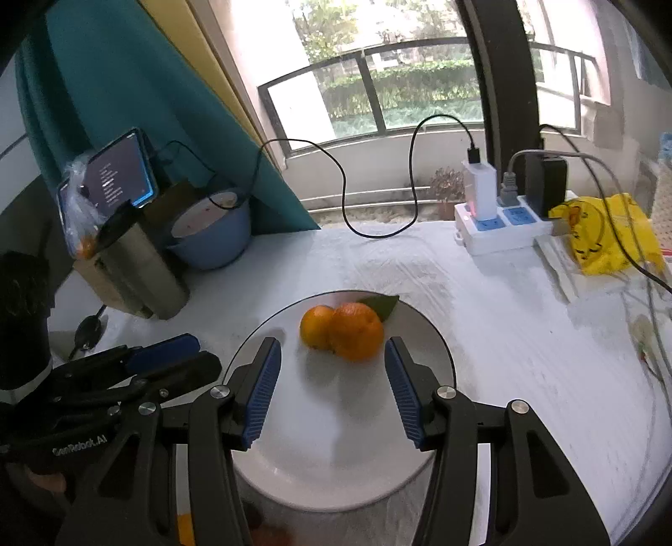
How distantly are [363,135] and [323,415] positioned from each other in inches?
72.30

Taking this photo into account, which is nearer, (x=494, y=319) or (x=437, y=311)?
(x=494, y=319)

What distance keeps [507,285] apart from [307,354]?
19.6 centimetres

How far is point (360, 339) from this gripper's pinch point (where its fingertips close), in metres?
0.05

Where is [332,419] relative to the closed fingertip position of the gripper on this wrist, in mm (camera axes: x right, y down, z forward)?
(-1, 69, 38)

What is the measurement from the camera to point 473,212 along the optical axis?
9.82 inches

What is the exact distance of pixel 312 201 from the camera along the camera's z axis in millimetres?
2010

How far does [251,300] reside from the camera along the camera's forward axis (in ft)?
1.00

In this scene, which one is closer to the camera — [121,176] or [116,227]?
[116,227]

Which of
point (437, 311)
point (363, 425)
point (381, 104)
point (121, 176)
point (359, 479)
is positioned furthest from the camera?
point (381, 104)

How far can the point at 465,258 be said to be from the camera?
0.816 ft

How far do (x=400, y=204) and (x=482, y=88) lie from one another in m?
1.49

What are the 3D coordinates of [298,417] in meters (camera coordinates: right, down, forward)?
(-0.026, 0.109, 0.175)

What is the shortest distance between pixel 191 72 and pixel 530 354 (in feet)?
1.42

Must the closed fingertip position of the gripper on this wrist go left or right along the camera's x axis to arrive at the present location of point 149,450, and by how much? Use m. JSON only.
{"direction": "left", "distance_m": 0.052}

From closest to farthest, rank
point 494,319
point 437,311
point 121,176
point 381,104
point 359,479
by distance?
point 359,479 < point 494,319 < point 437,311 < point 121,176 < point 381,104

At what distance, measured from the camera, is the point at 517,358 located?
153 mm

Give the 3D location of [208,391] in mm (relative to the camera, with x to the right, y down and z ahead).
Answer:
(-43, 41, 76)

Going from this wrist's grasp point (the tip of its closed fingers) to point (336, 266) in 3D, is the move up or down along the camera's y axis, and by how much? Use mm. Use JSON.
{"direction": "up", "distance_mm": 46}

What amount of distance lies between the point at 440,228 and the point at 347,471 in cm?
27.9

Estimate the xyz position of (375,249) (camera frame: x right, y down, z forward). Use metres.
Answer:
(0.051, -0.030, 0.307)

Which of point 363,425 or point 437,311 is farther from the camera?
point 437,311

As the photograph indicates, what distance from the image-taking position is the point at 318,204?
78.97 inches

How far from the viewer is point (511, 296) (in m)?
0.19

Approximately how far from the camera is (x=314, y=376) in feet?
0.65

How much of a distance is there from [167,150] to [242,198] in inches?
9.53

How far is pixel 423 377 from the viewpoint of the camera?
0.09m
